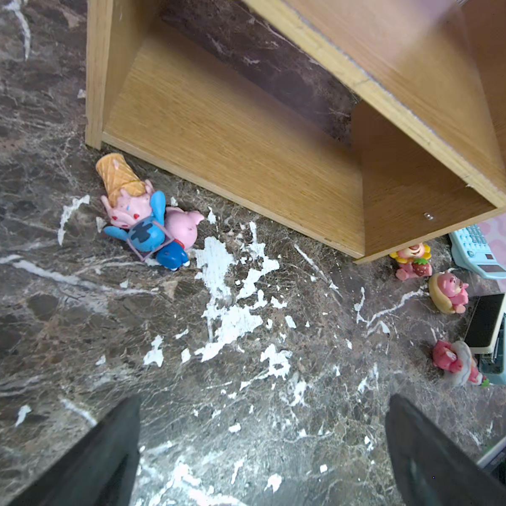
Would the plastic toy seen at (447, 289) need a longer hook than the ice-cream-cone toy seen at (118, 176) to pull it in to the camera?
yes
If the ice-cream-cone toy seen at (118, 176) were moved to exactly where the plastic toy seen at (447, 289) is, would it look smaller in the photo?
yes
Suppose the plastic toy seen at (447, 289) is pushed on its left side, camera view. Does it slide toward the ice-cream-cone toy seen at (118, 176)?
no
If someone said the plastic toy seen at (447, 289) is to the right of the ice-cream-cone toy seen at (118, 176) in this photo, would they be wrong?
no
